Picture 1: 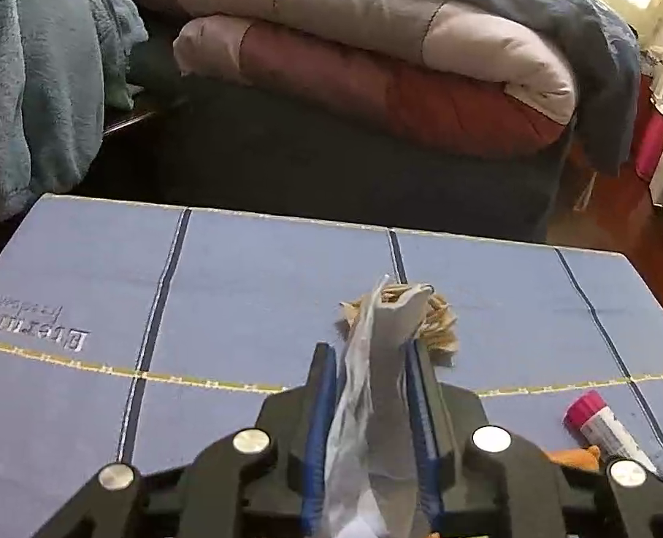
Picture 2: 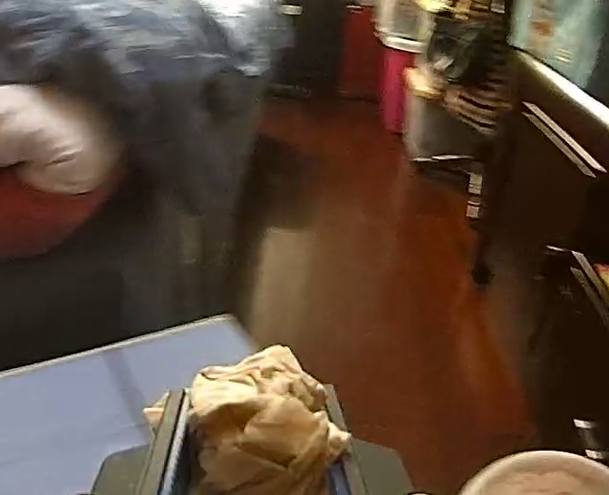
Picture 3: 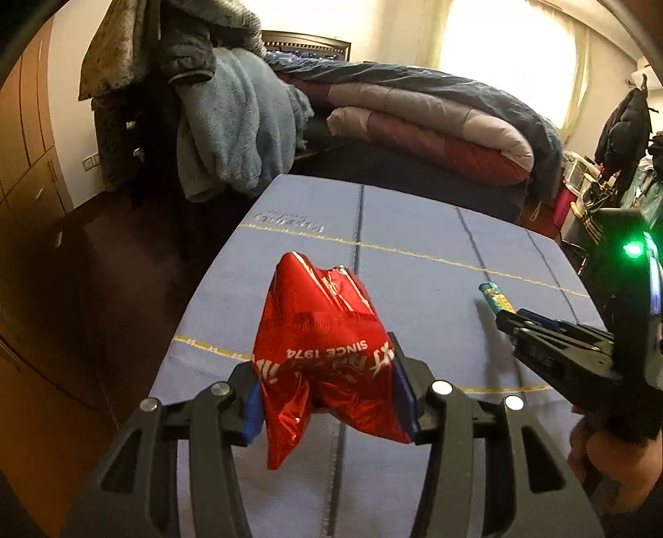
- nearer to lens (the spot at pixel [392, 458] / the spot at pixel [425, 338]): the spot at pixel [392, 458]
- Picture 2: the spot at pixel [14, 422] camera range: 33.2 cm
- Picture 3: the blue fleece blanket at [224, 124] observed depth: 38.7 cm
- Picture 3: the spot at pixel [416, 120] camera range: 51.1 cm
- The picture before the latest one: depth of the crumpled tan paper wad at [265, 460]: 9.1 cm
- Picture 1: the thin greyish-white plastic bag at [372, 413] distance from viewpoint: 10.8 cm
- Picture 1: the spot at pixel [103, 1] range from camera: 45.5 cm
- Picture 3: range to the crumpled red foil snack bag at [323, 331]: 8.8 cm
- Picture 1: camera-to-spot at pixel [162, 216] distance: 33.4 cm
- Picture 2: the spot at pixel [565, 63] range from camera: 98.1 cm
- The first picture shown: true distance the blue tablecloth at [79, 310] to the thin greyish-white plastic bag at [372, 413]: 22.3 cm
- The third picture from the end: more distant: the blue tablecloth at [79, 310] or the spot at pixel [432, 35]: the spot at pixel [432, 35]
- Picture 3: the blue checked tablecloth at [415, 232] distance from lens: 31.7 cm
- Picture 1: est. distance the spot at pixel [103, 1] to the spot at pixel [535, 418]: 64.9 cm
